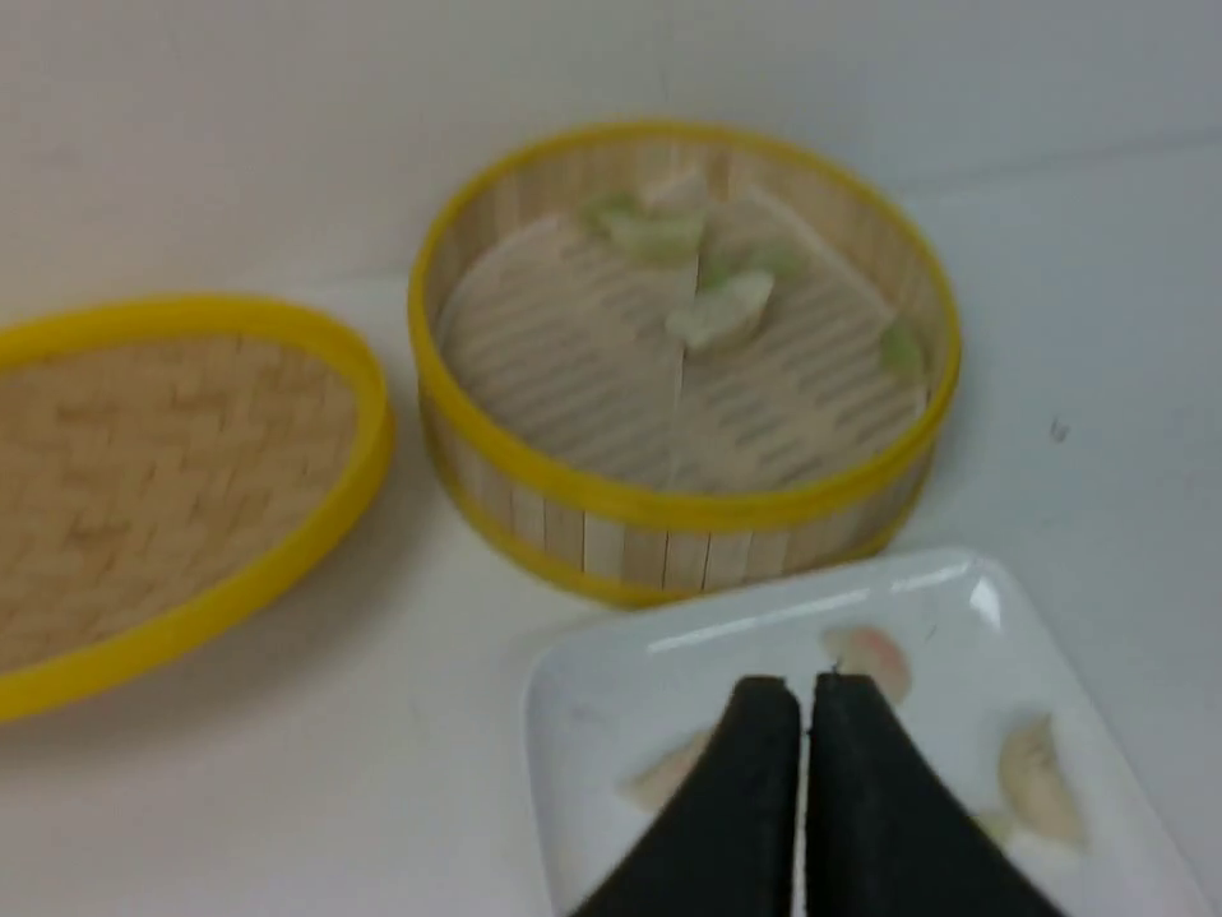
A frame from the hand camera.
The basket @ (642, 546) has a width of 26.3 cm.
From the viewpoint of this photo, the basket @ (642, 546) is 47.6 cm away.
